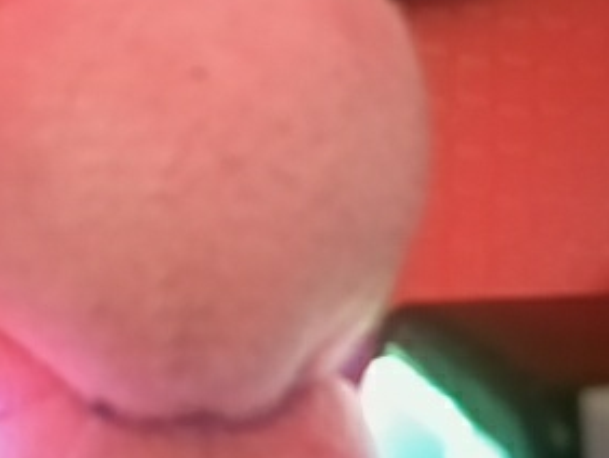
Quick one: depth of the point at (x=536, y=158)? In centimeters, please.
Maybe 13.8 cm.

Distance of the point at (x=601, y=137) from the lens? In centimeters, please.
Somewhere near 14.2 cm.

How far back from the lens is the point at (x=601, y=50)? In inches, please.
Its depth is about 5.6 in.

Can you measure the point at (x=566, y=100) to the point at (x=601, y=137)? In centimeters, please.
Around 1.0 cm, point to point.

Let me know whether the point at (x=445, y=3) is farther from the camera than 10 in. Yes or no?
no

